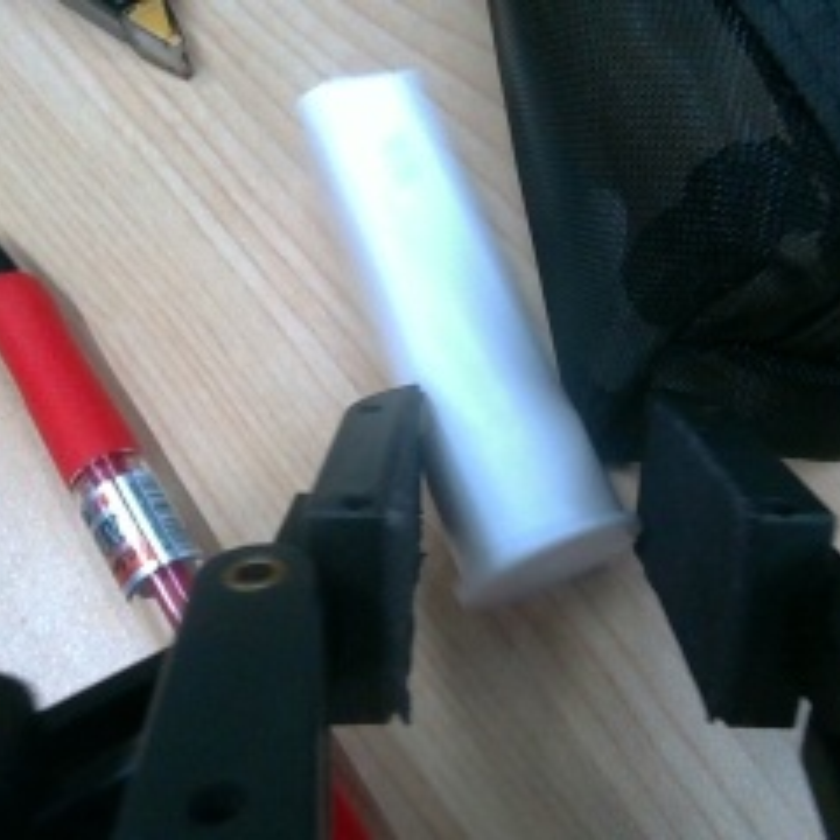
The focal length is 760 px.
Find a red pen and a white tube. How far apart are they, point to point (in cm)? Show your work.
Red pen: pixel (152, 554), depth ≈ 10.5 cm
White tube: pixel (537, 523), depth ≈ 9.1 cm
Offset in the image plane ≈ 5.2 cm
Depth offset = 10.5 − 9.1 = 1.4 cm
Distance = √(offset in the image plane² + depth offset²) = √(5.2² + 1.4²) = 5.4 cm
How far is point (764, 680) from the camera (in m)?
0.074
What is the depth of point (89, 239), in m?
0.137
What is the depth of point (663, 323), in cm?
8.1
